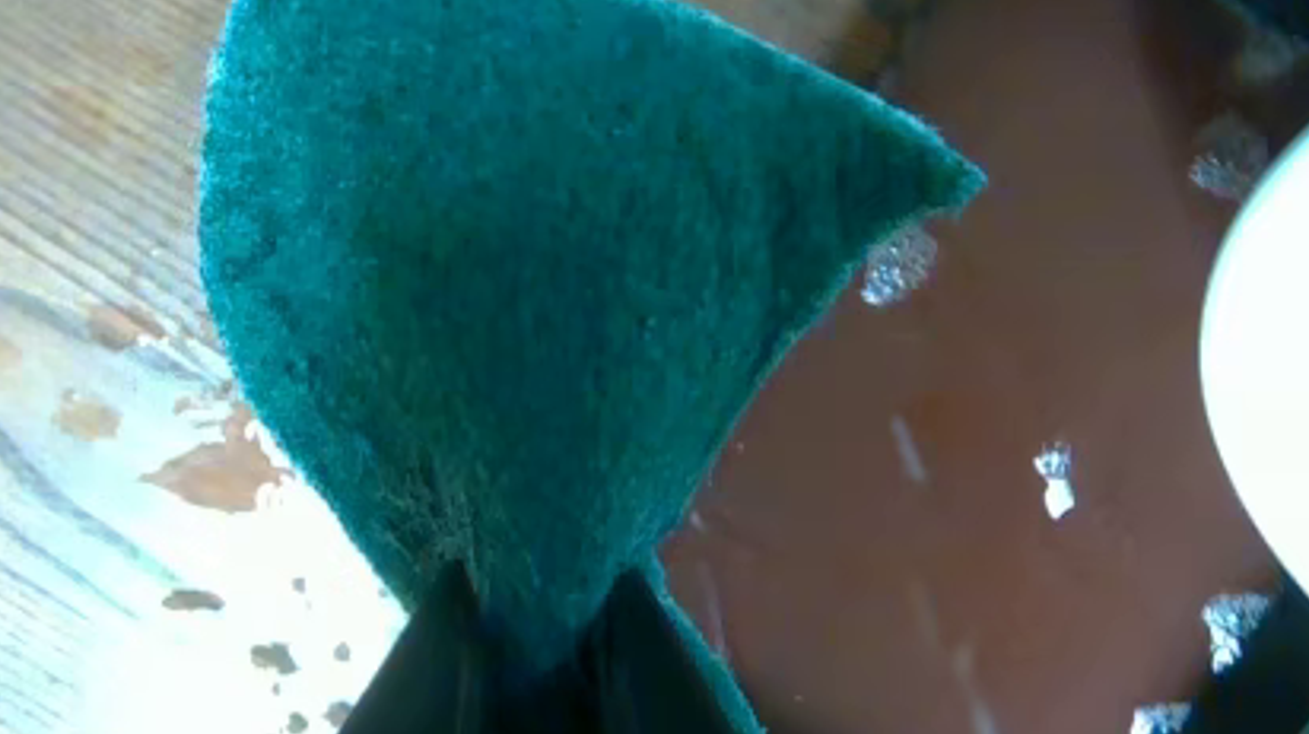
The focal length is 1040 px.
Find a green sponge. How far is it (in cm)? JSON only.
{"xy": [548, 201], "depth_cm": 9.0}
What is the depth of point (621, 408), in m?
0.087
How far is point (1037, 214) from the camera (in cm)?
29.2
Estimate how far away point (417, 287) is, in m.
0.091
